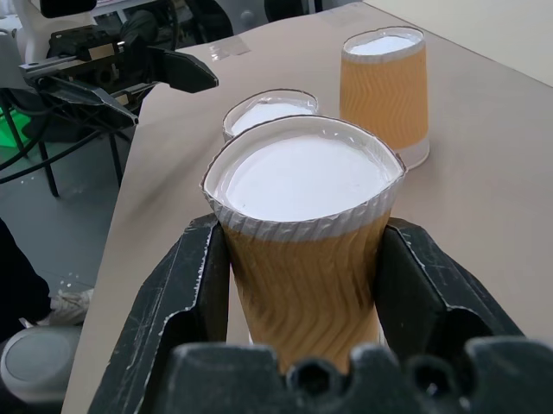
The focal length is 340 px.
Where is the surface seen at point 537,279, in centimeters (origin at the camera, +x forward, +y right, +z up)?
(17.2, 13.4, -4.0)

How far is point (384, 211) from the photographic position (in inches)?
3.12

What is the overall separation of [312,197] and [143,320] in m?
0.044

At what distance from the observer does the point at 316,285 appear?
0.262 ft

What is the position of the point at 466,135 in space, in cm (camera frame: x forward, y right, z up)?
(27.4, 15.6, 5.2)

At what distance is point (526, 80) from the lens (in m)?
0.321

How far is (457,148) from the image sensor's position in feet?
0.865

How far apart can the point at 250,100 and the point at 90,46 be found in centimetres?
11.7

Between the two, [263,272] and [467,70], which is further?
[467,70]

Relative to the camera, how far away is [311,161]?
0.096 metres

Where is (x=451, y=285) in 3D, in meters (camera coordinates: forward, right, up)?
(0.064, 0.034, -0.016)

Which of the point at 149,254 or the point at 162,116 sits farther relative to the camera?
the point at 162,116

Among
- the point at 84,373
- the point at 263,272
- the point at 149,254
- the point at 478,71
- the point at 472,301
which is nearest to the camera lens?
the point at 472,301

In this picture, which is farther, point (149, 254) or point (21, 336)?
point (21, 336)

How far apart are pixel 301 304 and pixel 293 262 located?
0.013 meters

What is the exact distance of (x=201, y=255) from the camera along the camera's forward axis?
0.239ft

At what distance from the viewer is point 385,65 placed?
214mm

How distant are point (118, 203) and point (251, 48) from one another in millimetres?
381

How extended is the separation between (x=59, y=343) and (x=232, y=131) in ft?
1.118

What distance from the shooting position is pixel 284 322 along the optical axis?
88 mm

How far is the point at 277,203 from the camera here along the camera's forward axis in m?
0.081

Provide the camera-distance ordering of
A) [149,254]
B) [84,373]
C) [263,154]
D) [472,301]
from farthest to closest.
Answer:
[149,254], [84,373], [263,154], [472,301]
